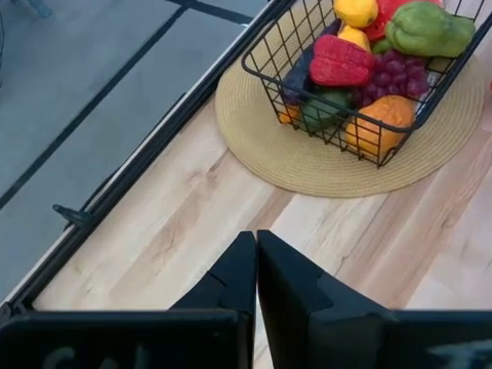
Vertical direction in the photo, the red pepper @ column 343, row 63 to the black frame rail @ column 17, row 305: down.
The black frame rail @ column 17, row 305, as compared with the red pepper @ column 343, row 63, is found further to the left in the image.
